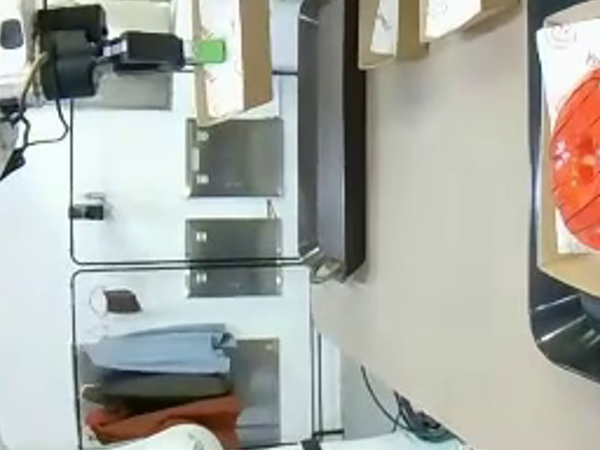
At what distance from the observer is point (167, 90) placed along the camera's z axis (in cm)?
448.3

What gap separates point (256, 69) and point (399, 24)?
0.453 ft

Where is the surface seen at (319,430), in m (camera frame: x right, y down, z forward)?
(0.093, 1.116, 4.557)

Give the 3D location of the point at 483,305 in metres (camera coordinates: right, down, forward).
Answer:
(0.139, 0.062, 0.634)

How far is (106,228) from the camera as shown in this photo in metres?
4.460

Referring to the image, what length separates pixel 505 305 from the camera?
0.595m

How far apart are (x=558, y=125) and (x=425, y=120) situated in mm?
347

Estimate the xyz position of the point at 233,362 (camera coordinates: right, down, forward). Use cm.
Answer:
(-36.7, 73.0, 452.6)

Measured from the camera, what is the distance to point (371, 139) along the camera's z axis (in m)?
0.944

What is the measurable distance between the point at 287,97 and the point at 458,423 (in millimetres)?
3946

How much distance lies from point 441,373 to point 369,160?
0.303 metres

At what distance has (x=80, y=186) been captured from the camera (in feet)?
14.573

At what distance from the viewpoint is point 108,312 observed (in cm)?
446.1

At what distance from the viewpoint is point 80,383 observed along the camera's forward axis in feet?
14.494

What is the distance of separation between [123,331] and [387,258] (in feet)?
12.374

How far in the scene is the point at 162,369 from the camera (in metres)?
4.383

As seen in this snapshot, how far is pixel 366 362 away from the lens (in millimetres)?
971

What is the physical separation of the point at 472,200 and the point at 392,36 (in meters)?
0.250
